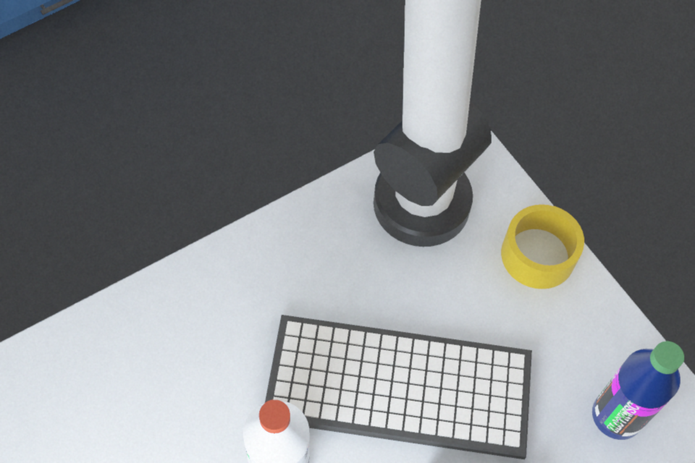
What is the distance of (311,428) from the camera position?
1128 mm

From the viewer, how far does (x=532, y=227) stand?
49.57 inches

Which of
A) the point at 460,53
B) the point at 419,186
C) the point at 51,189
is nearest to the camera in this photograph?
the point at 460,53

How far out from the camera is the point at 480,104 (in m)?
2.169

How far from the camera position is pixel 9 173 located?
2044 mm

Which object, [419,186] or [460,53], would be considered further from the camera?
[419,186]

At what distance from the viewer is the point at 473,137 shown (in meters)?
1.129

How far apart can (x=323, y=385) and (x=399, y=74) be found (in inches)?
47.00

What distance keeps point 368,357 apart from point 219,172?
991 millimetres

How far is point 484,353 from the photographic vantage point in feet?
3.811

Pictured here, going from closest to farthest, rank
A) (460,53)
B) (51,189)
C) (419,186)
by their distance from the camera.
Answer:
(460,53), (419,186), (51,189)

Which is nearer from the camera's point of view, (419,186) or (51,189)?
(419,186)

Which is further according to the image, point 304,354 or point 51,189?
point 51,189

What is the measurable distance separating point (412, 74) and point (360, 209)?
29.3 centimetres

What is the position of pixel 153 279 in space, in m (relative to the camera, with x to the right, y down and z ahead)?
(-0.238, 0.059, 1.212)

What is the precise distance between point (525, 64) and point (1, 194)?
3.825ft

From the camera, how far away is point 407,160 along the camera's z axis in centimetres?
111.1

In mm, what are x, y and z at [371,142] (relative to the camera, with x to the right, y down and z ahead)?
(52, -189, 2111)

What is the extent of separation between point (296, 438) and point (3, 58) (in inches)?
59.97

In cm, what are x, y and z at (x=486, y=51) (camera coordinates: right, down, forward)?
(31.6, -40.8, 224.0)

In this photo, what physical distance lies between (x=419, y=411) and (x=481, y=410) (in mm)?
72

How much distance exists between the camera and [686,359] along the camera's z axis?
6.218 ft

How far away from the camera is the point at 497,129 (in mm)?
2139
